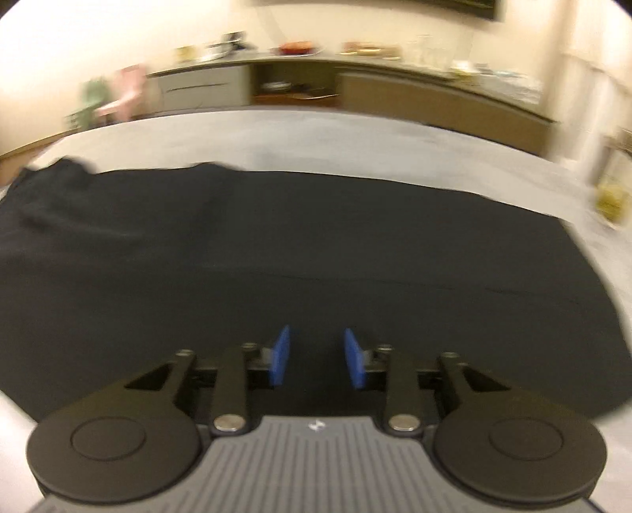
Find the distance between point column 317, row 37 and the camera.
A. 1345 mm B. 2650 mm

A. 1345 mm

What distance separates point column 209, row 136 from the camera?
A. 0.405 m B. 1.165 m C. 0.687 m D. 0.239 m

A. 0.405 m

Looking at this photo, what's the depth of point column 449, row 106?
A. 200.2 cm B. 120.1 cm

B. 120.1 cm

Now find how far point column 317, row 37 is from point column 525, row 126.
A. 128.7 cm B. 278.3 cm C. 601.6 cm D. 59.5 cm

A. 128.7 cm

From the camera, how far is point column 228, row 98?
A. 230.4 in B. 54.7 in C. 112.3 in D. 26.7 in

B. 54.7 in

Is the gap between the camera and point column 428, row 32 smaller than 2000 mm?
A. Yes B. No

A. Yes

